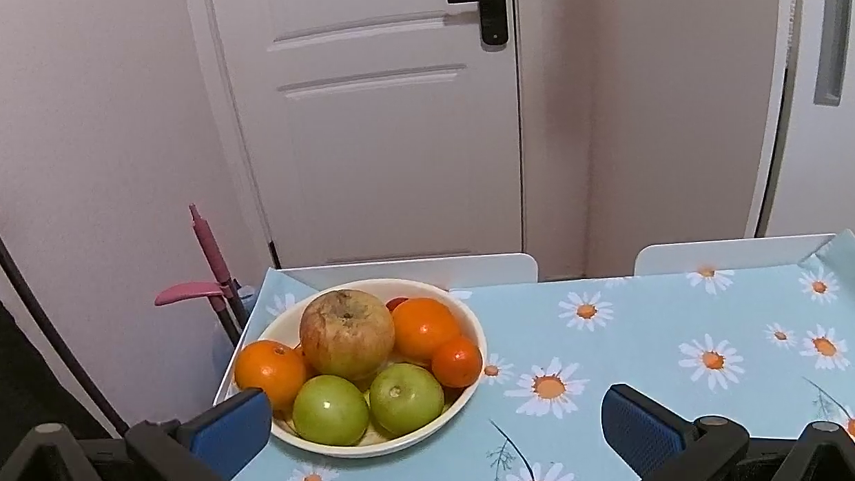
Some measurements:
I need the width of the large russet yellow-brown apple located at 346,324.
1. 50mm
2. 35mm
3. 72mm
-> 3. 72mm
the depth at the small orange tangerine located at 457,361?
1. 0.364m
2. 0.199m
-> 1. 0.364m
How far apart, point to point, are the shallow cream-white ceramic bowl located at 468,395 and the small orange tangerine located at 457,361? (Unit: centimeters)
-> 2.7cm
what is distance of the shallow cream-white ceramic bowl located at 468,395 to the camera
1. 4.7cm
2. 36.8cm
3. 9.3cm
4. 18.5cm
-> 2. 36.8cm
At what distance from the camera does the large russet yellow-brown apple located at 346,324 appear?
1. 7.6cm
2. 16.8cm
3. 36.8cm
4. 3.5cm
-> 3. 36.8cm
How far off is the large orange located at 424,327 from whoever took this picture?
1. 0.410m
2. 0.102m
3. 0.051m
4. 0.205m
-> 1. 0.410m
